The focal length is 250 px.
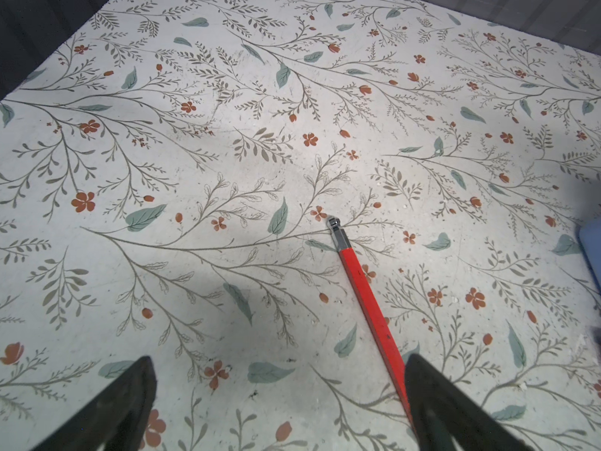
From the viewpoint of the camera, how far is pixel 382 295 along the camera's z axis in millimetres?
210

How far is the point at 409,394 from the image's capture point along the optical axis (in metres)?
0.094

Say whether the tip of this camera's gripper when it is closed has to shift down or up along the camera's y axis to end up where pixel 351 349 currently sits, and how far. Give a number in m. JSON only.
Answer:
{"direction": "down", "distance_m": 0.034}

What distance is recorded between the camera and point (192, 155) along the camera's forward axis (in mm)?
229

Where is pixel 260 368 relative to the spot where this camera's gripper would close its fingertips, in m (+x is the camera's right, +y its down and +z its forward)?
(-0.019, 0.041, 0.078)

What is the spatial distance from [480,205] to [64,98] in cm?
42.1

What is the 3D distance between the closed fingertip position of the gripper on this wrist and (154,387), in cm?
4.7

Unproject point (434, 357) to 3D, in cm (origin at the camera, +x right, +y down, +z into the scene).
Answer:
(9.9, 9.2, 19.8)

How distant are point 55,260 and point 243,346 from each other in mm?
151

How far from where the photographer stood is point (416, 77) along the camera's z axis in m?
0.335

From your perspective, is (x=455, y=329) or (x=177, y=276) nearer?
(x=177, y=276)

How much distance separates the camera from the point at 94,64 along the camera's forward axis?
9.87 inches

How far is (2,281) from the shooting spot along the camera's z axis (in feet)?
0.524

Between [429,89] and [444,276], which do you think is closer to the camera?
[444,276]

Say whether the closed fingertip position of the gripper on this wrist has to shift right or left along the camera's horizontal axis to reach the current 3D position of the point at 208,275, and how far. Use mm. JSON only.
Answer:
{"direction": "left", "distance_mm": 62}

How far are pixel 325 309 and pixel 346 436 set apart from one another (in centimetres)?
7.4

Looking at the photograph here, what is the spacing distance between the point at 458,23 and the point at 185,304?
0.522 m

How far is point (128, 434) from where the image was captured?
0.076m

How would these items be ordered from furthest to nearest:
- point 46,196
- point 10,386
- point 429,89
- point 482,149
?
1. point 429,89
2. point 482,149
3. point 46,196
4. point 10,386

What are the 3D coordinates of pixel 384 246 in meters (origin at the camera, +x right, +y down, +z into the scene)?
(0.072, 0.017, 0.228)

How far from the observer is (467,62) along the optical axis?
368 mm

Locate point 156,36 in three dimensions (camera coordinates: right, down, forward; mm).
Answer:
(-170, -207, 284)

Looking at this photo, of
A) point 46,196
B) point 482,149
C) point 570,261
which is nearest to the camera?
point 46,196

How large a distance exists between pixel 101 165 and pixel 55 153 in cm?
4.2

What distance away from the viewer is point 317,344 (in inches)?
7.29

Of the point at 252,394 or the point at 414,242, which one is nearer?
the point at 252,394

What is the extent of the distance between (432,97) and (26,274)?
430mm
